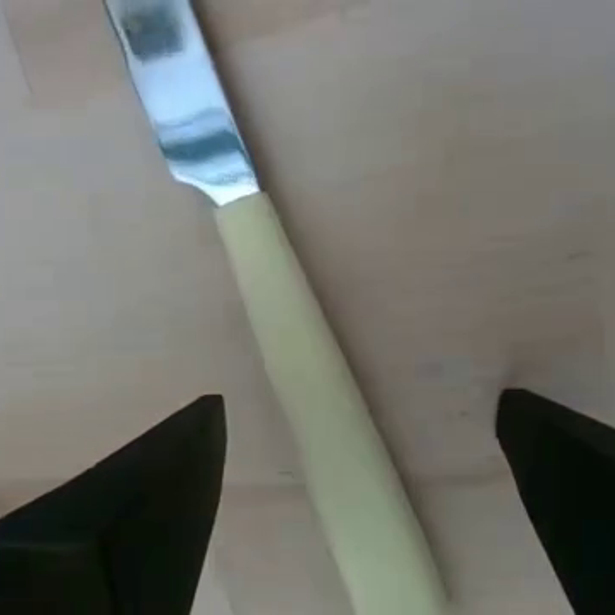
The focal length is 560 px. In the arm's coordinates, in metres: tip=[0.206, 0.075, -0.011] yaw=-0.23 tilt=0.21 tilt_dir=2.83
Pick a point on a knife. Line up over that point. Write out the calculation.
Knife: pixel (289, 342)
Where the gripper would land: (361, 409)
Error right in the image ≈ -0.014 m
Error up in the image ≈ 0.014 m
Image right, in the arm's axes = (cos(yaw), sin(yaw)) = (cos(-0.23), sin(-0.23)) = (0.974, -0.228)
Image up, in the arm's axes = (-sin(yaw), cos(yaw)) = (0.228, 0.974)
Move = error right × image right + error up × image up = -0.014 × (0.974, -0.228) + 0.014 × (0.228, 0.974) = (-0.010, 0.017) m
Target = tip + move = (0.206, 0.075) + (-0.010, 0.017) = (0.196, 0.092) m
Distance to move = √((-0.010)² + 0.017²) = 0.01972 m
Lined up already (within 0.02 m)? 0.01972 < 0.02, so yes
